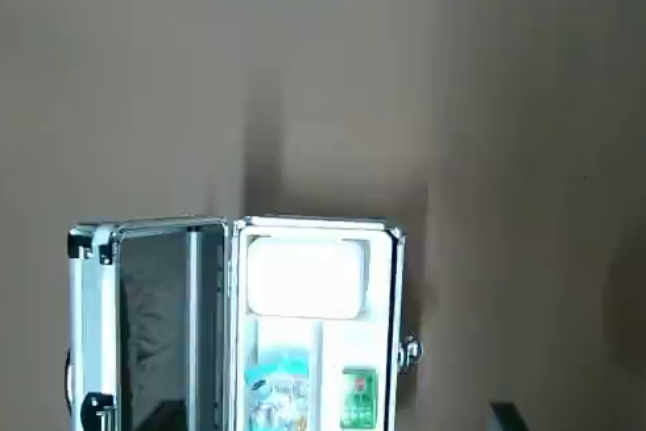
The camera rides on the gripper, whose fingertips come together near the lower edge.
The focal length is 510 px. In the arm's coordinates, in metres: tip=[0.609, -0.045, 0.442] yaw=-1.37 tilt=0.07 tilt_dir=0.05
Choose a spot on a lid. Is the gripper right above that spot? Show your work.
Lid: pixel (146, 277)
Where the gripper would land: (361, 276)
Offset right in the image ≈ -0.166 m
Offset up in the image ≈ 0.010 m
Image right, in the arm's axes = (cos(yaw), sin(yaw)) = (cos(-1.37), sin(-1.37)) = (0.199, -0.980)
Image up, in the arm's axes = (-sin(yaw), cos(yaw)) = (0.980, 0.199)
Move = offset right · image right + offset up · image up = -0.166 · (0.199, -0.980) + 0.010 · (0.980, 0.199) = (-0.023, 0.165) m
New position = tip + move = (0.609, -0.045) + (-0.023, 0.165) = (0.586, 0.120) m
Distance to move = √((-0.023)² + 0.165²) = 0.167 m
Lined up (within 0.02 m)? 0.167 ≥ 0.02, so no
